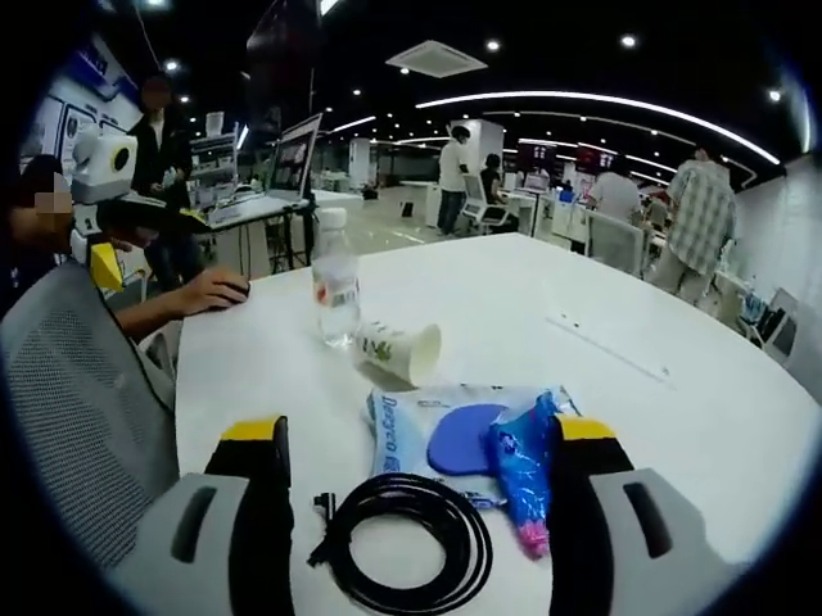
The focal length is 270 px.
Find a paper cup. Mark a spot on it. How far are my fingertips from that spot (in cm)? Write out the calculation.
Where the fingertips would meet: pixel (438, 414), depth ≈ 12.8 cm
Paper cup: pixel (403, 353), depth ≈ 27.1 cm
Ahead = object depth − fingertip depth = 27.1 − 12.8 = 14.3 cm
Right of the fingertips ≈ -2.4 cm
Down from the fingertips ≈ -0.5 cm
Straight-line distance = √(ahead² + right² + down²) = √(14.3² + (-2.4)² + (-0.5)²) = 14.5 cm
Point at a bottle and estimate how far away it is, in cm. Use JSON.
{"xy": [335, 279], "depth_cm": 30.5}
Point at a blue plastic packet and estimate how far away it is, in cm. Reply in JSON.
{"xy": [518, 435], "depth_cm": 20.3}
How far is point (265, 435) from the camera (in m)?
0.080
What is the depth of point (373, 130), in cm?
509.7
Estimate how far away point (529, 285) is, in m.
0.592
